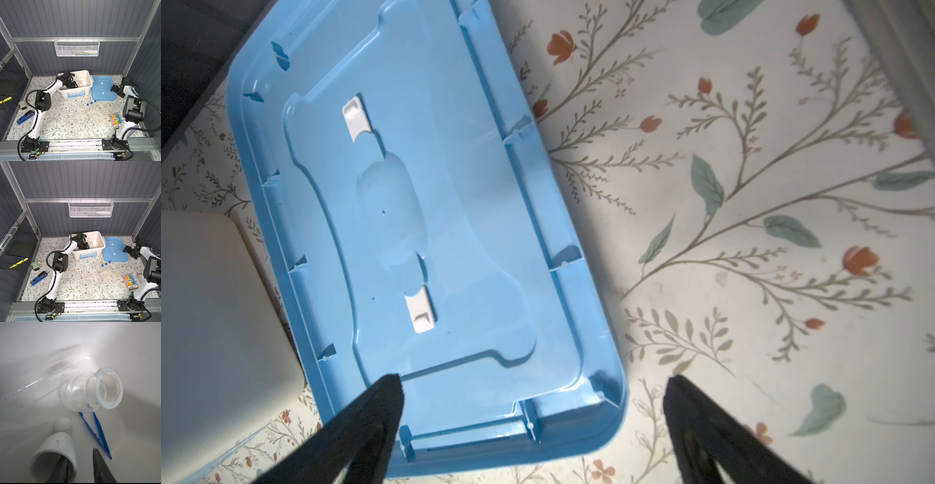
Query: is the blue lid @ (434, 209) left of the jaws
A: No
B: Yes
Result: B
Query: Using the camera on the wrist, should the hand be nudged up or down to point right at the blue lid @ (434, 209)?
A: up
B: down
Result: A
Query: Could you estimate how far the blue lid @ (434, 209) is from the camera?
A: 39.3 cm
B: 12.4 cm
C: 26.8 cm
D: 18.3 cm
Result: D
